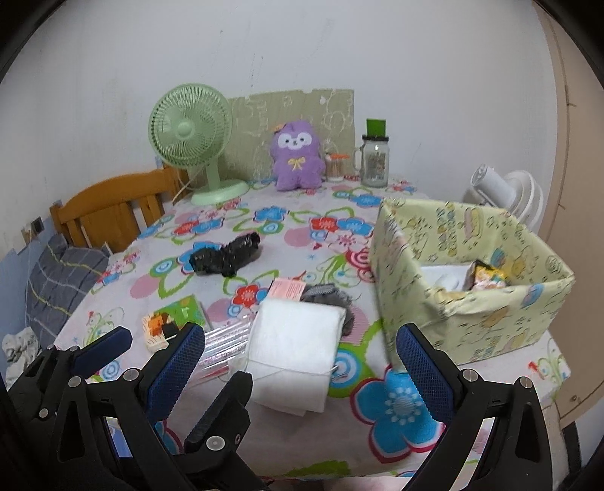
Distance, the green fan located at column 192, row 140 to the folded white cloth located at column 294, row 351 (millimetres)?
That's roughly 495 mm.
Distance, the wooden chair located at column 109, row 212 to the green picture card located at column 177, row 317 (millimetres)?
That's roughly 879 mm.
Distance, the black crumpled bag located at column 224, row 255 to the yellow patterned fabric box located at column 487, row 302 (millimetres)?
That's roughly 297 mm.
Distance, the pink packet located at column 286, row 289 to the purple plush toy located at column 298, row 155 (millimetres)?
That's roughly 420 mm.
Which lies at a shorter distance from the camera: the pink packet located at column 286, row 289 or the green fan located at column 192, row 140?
Looks like the pink packet.
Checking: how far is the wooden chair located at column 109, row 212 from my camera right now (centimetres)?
Approximately 71.9 cm.
